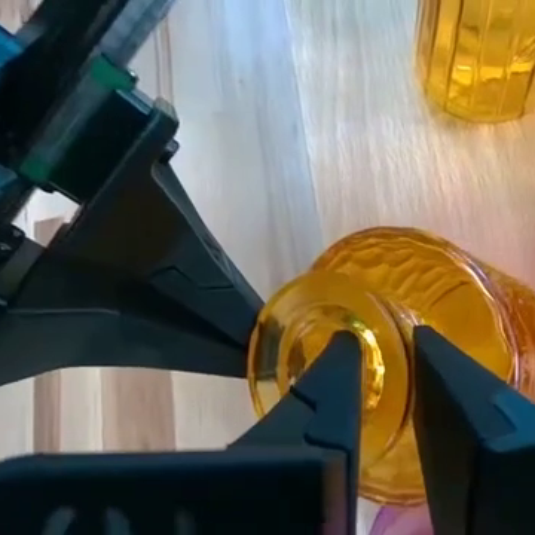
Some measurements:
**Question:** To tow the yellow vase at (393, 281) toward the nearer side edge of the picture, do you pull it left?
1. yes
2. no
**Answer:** 2. no

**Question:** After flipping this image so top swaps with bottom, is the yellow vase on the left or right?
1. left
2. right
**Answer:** 2. right

